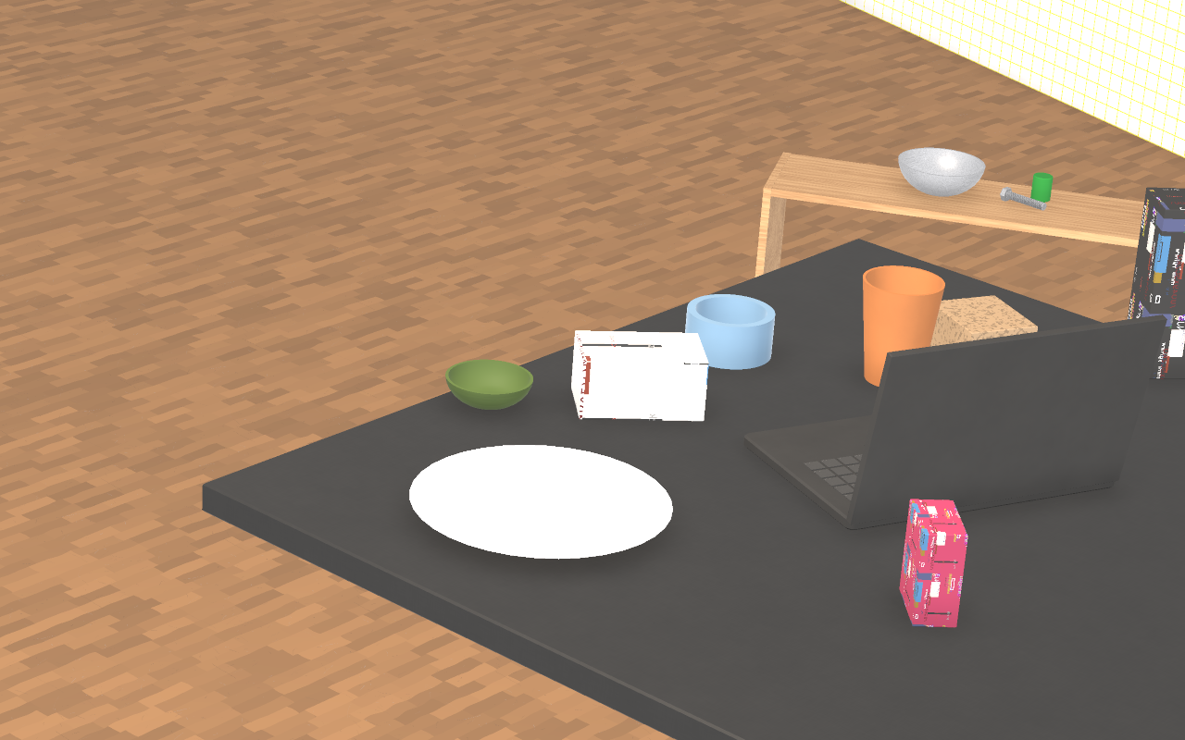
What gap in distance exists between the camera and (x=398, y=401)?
208.92 inches

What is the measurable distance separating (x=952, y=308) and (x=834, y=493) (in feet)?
1.308

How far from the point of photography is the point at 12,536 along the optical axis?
15.522ft

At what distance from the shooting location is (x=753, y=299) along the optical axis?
3280mm

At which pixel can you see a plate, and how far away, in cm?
(541, 501), 288.3 cm

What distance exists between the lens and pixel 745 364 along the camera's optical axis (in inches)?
126.89

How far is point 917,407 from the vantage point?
9.262 feet

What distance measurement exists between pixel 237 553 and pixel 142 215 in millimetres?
1500

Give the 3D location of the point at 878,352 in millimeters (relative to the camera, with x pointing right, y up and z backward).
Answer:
(296, 18, -3188)

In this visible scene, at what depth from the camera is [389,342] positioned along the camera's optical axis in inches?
218.44

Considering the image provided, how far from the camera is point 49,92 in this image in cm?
672.7

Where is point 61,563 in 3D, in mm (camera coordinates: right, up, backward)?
(-804, -294, -4659)

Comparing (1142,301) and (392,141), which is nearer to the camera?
(1142,301)

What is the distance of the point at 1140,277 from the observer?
3.278 meters

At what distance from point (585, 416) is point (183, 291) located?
2746mm

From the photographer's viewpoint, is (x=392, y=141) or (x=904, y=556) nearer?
(x=904, y=556)

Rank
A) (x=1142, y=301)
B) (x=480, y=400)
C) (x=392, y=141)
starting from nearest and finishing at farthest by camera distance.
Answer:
(x=480, y=400)
(x=1142, y=301)
(x=392, y=141)

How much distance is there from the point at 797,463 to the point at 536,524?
29.5cm
